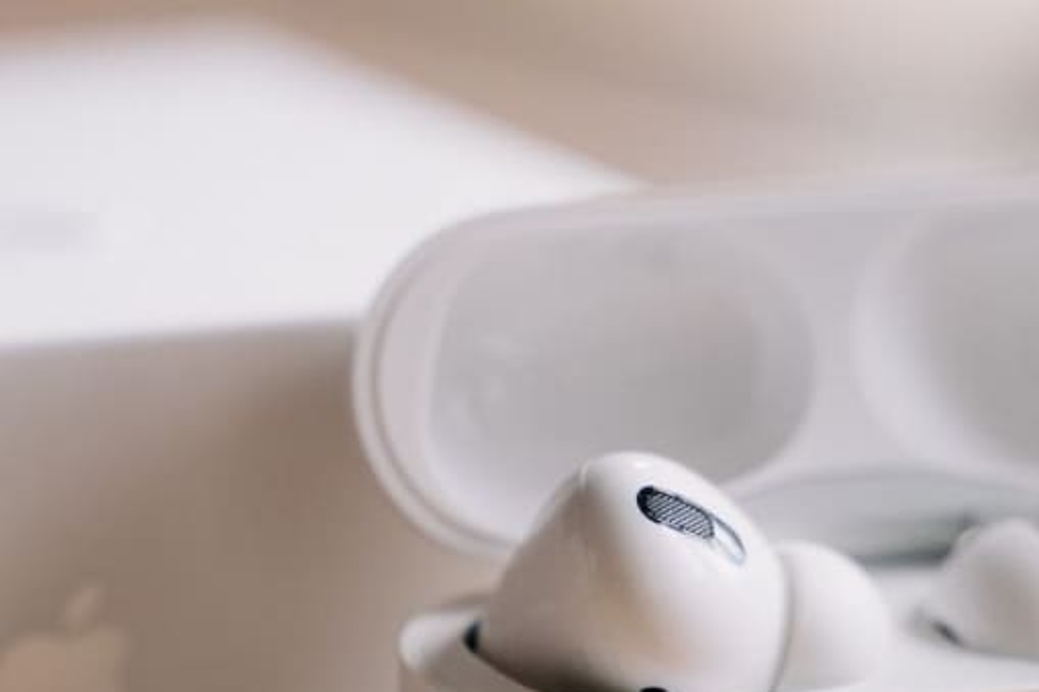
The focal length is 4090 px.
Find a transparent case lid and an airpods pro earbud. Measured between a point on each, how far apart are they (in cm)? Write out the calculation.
Transparent case lid: pixel (815, 348), depth ≈ 26.8 cm
Airpods pro earbud: pixel (672, 597), depth ≈ 23.6 cm
Offset across the image ≈ 2.0 cm
Depth offset = 26.8 - 23.6 = 3.2 cm
Distance = sqrt(offset across the image^2 + depth offset^2) = sqrt(2.0^2 + 3.2^2) = 3.8 cm
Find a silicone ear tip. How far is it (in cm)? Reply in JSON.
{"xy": [1017, 599], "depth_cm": 25.0}
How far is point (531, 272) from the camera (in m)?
0.264
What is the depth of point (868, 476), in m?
0.270
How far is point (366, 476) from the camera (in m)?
0.265
